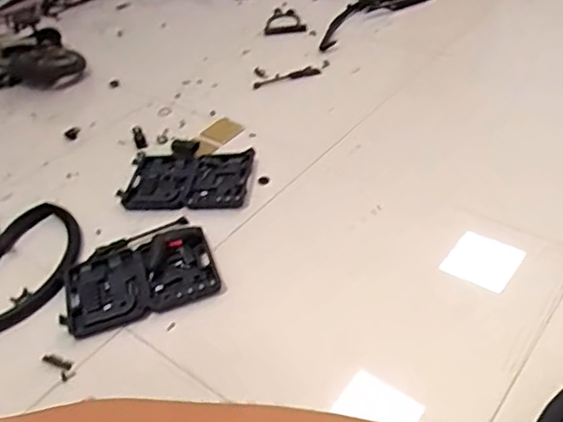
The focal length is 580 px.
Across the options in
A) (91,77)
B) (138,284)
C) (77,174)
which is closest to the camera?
(138,284)

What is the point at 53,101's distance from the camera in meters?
2.029

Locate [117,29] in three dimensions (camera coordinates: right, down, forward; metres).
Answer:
(-0.730, -0.807, 2.575)

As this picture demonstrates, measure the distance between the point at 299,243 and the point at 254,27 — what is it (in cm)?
129.9

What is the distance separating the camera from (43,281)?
146.5 cm

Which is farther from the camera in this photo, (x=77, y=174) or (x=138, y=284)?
(x=77, y=174)

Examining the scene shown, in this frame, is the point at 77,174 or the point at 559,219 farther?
the point at 77,174

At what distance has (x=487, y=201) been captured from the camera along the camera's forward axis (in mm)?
1612

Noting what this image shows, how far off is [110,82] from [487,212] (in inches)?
56.10

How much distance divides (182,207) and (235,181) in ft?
0.619

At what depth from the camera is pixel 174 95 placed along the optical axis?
220.6 centimetres

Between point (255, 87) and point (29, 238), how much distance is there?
1052 millimetres

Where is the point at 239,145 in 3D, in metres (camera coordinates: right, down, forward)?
(-0.137, -0.214, 1.882)

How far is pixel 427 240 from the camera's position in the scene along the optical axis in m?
1.641

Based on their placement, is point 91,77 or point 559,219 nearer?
point 559,219

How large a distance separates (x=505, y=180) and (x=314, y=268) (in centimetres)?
58.8

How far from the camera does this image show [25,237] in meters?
1.563

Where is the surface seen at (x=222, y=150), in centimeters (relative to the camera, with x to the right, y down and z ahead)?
(-19.0, -19.6, 187.2)

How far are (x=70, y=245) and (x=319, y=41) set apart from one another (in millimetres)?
1410

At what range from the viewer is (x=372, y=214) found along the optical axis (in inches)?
64.50

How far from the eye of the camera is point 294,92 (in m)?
2.204

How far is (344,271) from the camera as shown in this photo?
1.651 m

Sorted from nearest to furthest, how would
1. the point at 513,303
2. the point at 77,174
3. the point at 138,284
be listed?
the point at 138,284 < the point at 513,303 < the point at 77,174
